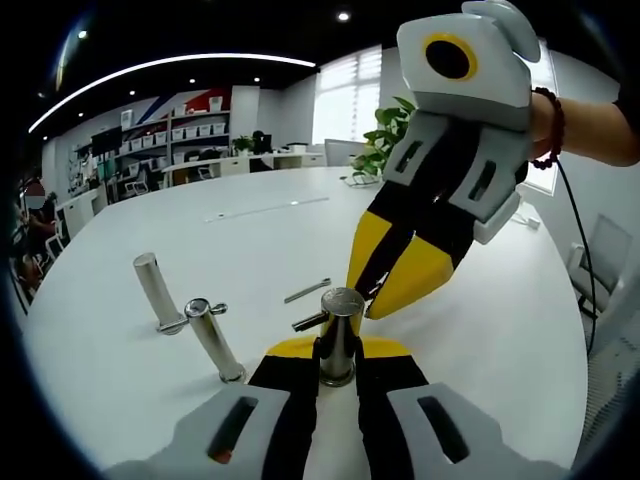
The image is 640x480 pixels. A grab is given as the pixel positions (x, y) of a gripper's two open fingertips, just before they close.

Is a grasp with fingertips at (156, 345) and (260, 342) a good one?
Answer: Yes

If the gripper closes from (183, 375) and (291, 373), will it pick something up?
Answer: No

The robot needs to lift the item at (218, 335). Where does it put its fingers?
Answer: [[185, 381], [240, 313]]

